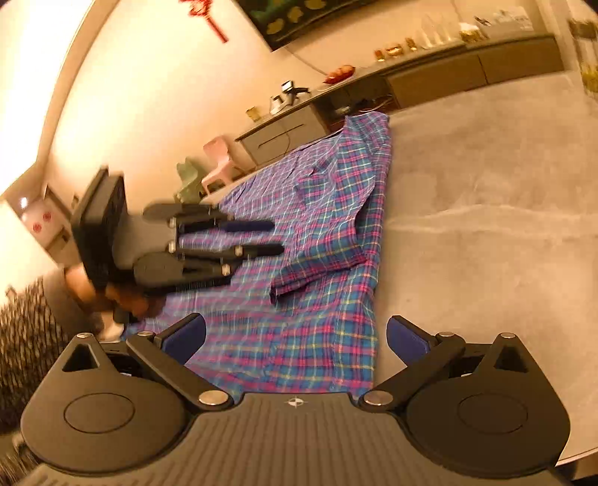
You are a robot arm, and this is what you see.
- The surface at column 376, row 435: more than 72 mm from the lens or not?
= no
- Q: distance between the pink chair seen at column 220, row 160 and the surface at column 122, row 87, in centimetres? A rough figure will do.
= 134
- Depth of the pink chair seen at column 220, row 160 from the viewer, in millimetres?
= 2352
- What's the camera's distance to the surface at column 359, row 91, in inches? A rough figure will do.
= 61
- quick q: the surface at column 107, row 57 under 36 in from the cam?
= no
